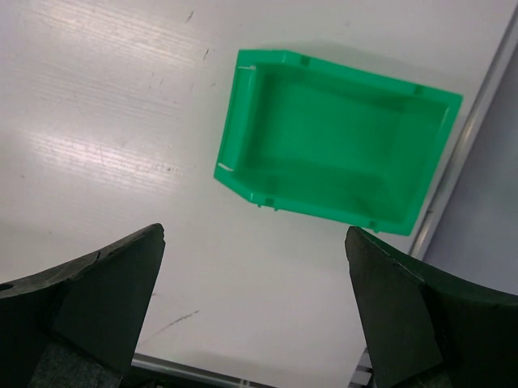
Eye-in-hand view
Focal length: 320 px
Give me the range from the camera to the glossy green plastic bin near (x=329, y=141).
325 mm
